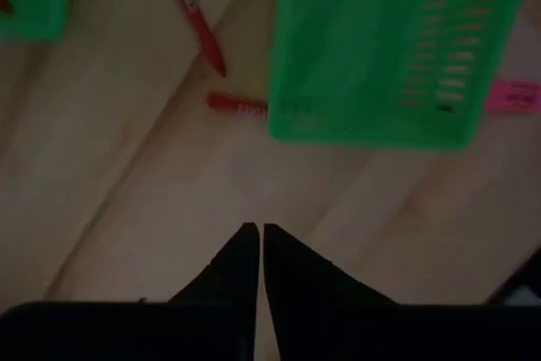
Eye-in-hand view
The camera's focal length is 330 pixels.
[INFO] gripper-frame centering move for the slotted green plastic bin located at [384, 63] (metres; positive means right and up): 0.088, 0.057
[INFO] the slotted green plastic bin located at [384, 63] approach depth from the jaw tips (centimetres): 13.0
